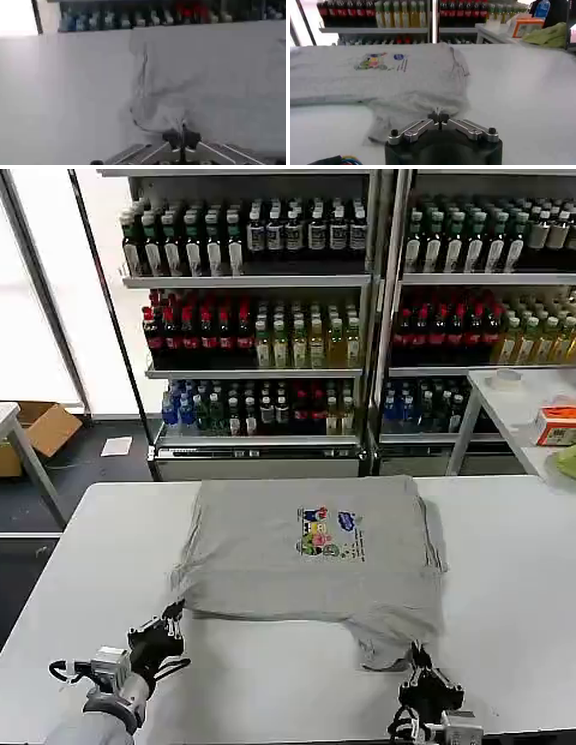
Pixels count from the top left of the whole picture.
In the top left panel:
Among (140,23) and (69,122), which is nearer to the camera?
(69,122)

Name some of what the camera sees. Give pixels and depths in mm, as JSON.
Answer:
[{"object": "T-shirt", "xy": [272, 86], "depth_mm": 346}]

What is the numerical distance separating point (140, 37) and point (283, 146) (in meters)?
0.33

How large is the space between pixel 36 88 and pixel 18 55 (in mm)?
130

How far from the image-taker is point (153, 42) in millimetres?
498

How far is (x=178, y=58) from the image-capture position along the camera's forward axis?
0.44m

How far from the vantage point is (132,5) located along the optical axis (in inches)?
59.53

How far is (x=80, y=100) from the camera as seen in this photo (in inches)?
13.49

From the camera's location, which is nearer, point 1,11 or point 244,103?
point 244,103

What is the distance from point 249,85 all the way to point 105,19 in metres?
1.06

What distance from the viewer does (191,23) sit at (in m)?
1.33

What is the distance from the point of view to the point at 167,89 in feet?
1.16

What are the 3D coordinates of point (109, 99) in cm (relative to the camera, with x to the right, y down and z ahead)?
(-3.9, 2.0, 34.1)

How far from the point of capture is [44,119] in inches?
12.37

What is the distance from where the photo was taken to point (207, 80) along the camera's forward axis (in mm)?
367

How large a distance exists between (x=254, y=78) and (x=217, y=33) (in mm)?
180

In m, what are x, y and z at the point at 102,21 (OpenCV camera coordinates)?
(-0.196, -0.297, 1.362)

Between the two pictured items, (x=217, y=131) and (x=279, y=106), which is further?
(x=279, y=106)
